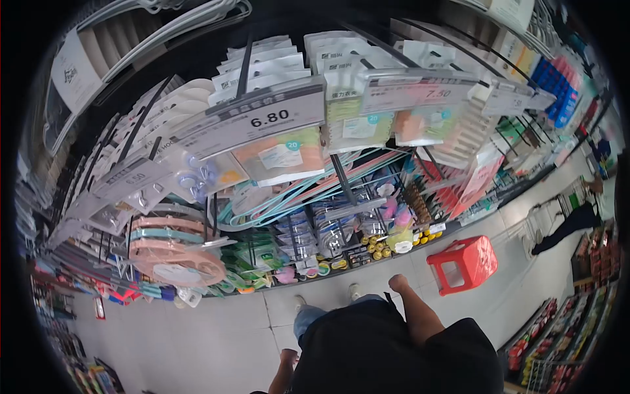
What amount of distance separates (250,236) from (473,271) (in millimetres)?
1350

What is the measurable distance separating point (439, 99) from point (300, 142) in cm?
17.1

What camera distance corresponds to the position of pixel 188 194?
0.878 feet

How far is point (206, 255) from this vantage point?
1.520ft

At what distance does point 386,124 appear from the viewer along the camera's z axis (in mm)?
277

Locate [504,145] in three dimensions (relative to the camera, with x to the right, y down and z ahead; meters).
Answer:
(0.497, -0.149, 0.372)

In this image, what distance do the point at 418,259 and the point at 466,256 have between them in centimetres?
45.3

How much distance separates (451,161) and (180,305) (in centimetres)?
188.0

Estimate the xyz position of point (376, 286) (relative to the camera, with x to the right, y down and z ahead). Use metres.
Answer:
(0.396, 0.663, 1.390)

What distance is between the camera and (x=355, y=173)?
2.268 ft

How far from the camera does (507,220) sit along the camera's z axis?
150.1 centimetres

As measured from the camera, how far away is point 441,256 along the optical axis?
4.494 ft

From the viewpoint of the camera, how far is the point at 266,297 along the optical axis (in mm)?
1427

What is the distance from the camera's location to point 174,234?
408 millimetres

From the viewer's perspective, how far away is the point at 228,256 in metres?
0.800

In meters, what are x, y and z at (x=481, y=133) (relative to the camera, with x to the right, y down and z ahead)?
(0.344, -0.144, 0.320)

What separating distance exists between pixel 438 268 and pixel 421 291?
0.265 meters
